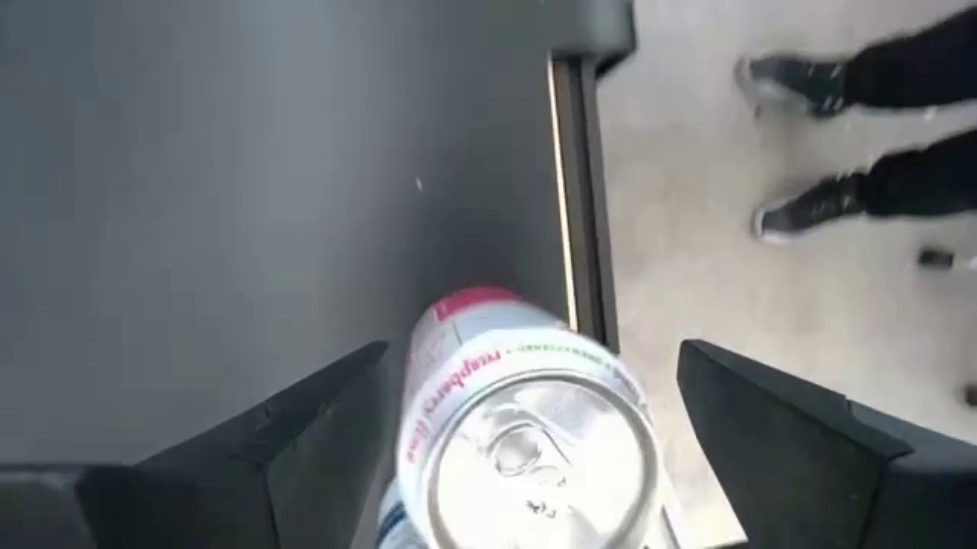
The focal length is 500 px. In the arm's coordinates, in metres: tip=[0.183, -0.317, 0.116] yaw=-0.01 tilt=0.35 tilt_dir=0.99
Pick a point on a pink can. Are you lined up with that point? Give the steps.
Pink can: pixel (512, 435)
Where the gripper would land: (538, 364)
Gap right in the picture ≈ -0.005 m
Gap up in the picture ≈ -0.017 m
Picture right, in the arm's axes = (cos(yaw), sin(yaw)) = (cos(-0.01), sin(-0.01)) = (1.000, -0.010)
Picture up, in the arm's axes = (-sin(yaw), cos(yaw)) = (0.010, 1.000)
Move = gap right × picture right + gap up × picture up = -0.005 × (1.000, -0.010) + (-0.017) × (0.010, 1.000) = (-0.005, -0.017) m
New position = tip + move = (0.183, -0.317) + (-0.005, -0.017) = (0.178, -0.334) m
Length of the move = √((-0.005)² + (-0.017)²) = 0.018 m
Lined up (within 0.02 m)? 0.018 < 0.02, so yes
